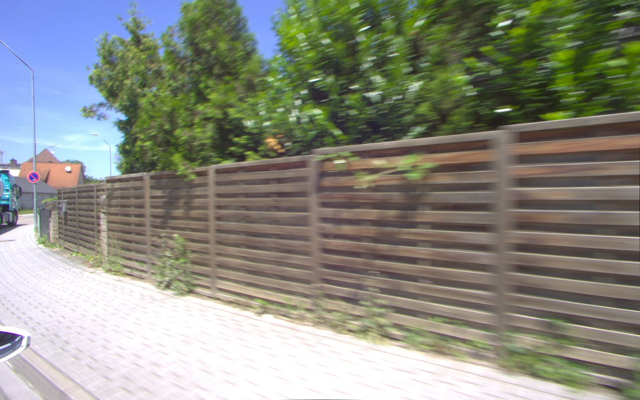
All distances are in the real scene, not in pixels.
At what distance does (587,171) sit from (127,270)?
690 centimetres

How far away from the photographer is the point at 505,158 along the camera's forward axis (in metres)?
2.46

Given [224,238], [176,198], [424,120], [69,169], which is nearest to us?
[424,120]

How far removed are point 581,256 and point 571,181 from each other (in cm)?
51

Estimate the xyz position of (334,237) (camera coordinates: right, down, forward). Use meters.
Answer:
(0.14, 0.32, 3.44)

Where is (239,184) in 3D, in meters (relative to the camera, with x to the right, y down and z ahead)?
(-1.06, -0.28, 4.28)

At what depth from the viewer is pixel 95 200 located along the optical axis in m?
7.95

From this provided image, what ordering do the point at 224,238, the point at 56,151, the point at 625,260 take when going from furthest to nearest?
the point at 56,151
the point at 224,238
the point at 625,260

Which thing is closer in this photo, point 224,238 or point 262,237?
point 262,237

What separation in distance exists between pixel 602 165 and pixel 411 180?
50.8 inches

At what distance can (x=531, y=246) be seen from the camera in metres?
2.43

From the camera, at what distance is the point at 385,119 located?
3.81 metres

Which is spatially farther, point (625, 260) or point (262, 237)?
point (262, 237)

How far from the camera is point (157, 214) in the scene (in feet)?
18.1

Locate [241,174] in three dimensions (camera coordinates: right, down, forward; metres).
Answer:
(-1.01, -0.40, 4.21)

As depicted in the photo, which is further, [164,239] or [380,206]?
[164,239]

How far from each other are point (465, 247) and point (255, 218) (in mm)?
2436

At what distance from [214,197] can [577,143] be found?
3.99 meters

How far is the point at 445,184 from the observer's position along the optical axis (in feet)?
9.00

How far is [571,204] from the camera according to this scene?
2298mm

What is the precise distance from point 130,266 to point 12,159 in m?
90.2

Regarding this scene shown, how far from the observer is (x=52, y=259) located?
8.30 m

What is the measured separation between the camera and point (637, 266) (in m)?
2.11
